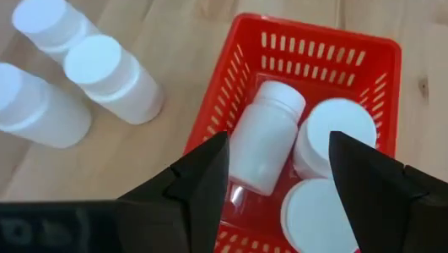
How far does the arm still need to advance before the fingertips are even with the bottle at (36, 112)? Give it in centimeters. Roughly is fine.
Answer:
Something like 7 cm.
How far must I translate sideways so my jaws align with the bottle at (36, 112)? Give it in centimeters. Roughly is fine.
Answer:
It comes to 16 cm to the left.
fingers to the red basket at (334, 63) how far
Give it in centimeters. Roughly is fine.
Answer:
About 12 cm.
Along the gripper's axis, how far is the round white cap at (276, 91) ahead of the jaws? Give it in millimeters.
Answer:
80 mm along the approach axis.
